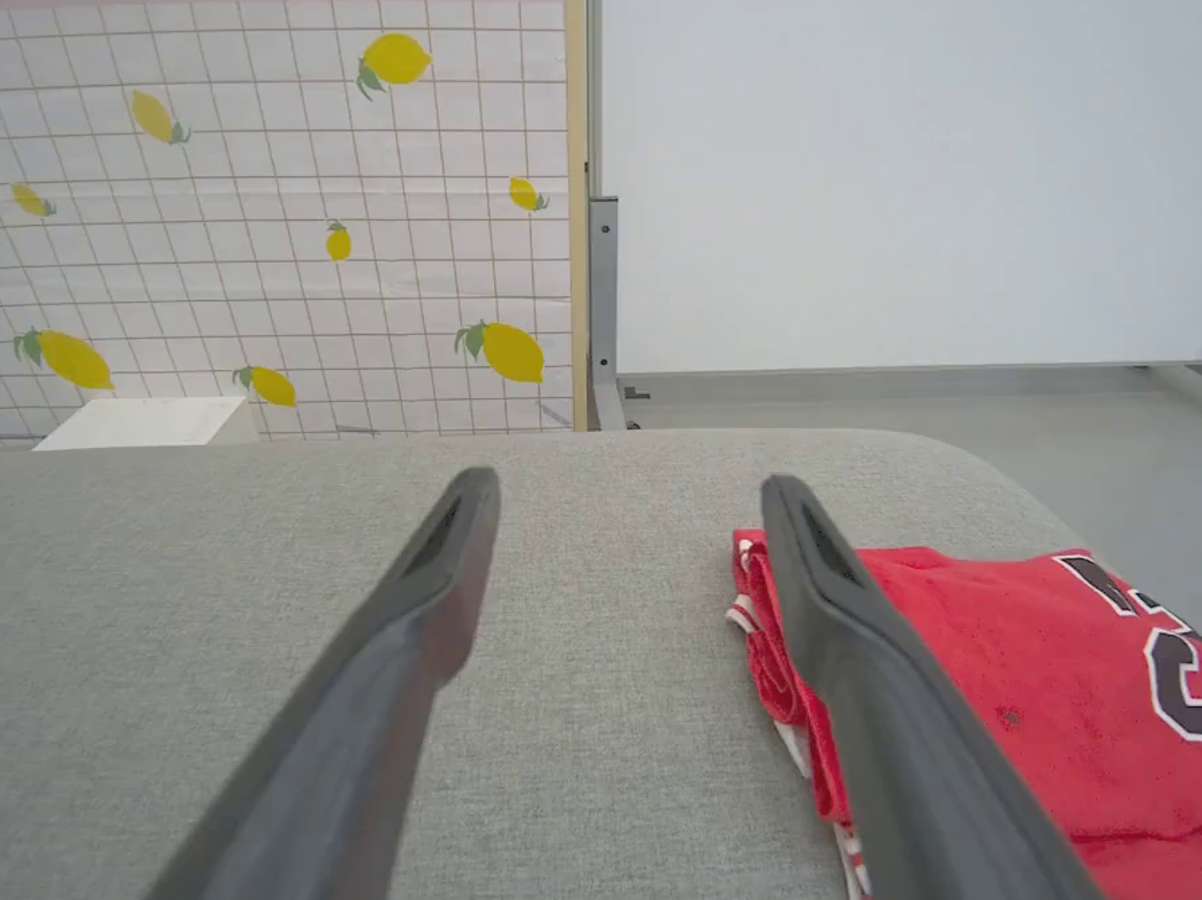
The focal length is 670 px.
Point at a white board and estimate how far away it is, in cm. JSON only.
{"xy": [956, 151], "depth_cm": 96.7}
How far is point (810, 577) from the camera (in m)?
0.086
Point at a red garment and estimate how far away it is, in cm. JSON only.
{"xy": [1164, 766], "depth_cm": 22.8}
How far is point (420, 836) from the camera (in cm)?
21.1
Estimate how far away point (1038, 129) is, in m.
0.958
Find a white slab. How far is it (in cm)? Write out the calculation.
Pixel: (117, 423)
Opposite edges: (61, 425), (252, 418)
Span in the image = √((252 − 61)² + (425 − 418)²) = 191 px
Actual span ≈ 23.5 cm
Distance from the camera = focal length × actual span ÷ span in the image = 670 × 23.5 ÷ 191 = 82.4 cm
